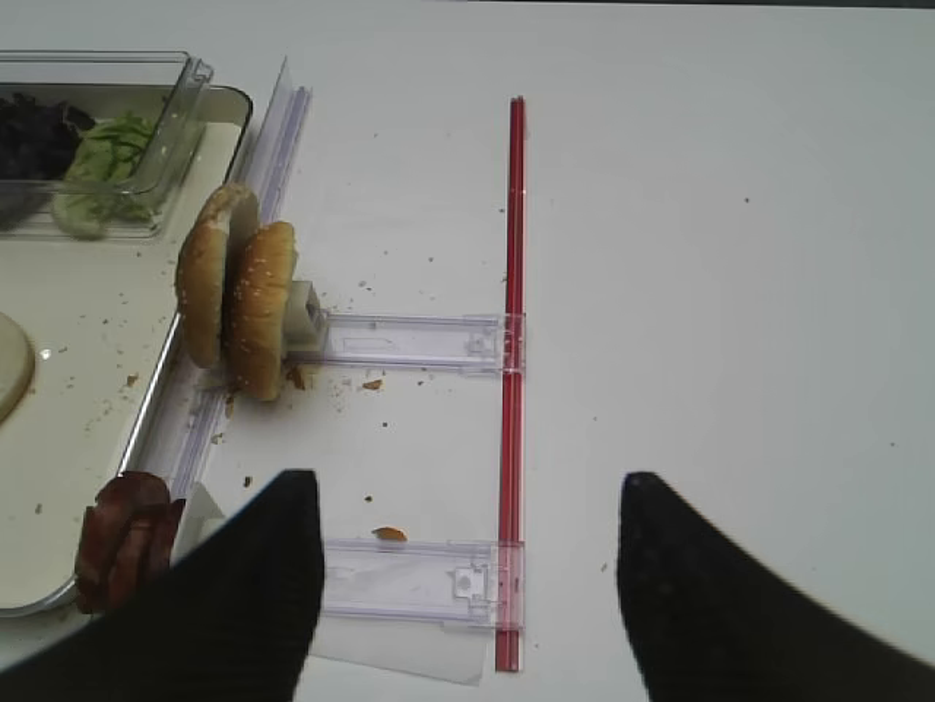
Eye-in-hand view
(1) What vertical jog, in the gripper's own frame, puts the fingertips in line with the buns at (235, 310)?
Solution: 41 mm down.
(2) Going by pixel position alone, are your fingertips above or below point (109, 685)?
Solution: Above.
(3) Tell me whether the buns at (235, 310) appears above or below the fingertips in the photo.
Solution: Above.
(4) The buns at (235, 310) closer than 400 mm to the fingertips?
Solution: Yes.
